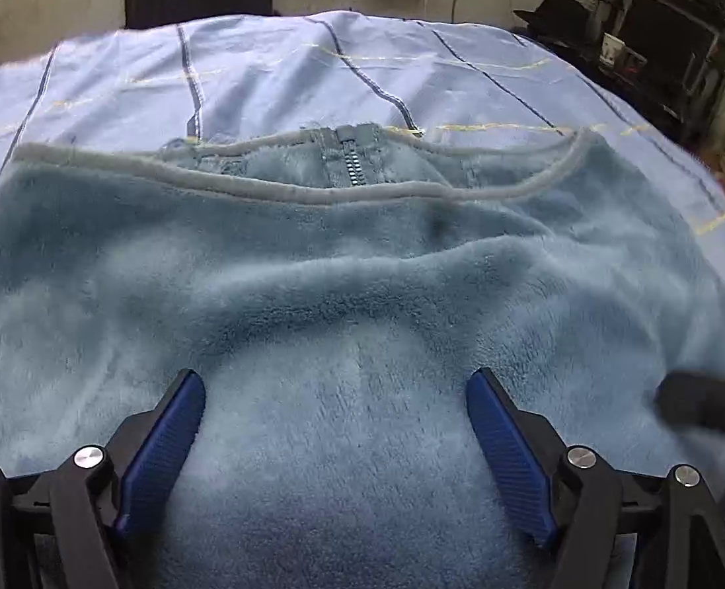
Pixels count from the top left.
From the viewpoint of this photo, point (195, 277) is 0.133 meters away.
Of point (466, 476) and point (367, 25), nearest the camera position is point (466, 476).
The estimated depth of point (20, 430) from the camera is 0.094 meters.
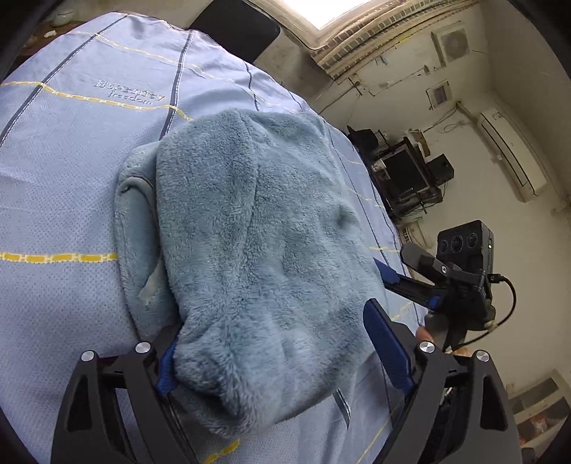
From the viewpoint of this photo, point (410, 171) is 1.466 meters away.
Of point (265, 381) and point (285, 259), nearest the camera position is point (265, 381).
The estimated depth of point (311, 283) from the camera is 0.117 meters.
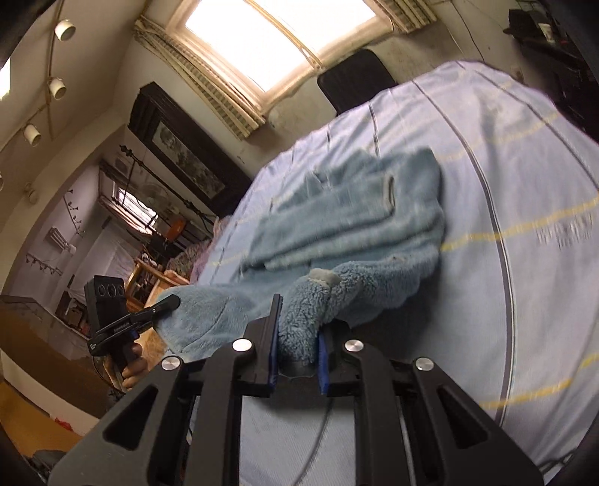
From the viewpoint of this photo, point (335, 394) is 0.068 meters away.
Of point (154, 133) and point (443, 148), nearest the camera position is point (443, 148).
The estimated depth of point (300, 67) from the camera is 1.149 meters.
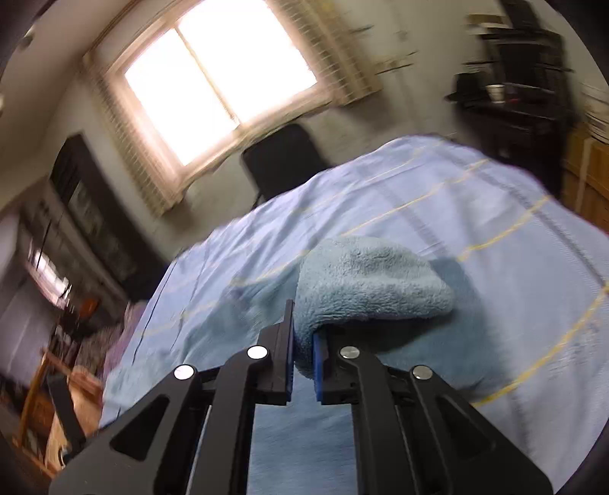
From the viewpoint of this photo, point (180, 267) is 0.641 meters away.
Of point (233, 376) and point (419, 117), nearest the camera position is point (233, 376).
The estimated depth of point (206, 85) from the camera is 1.003 meters.
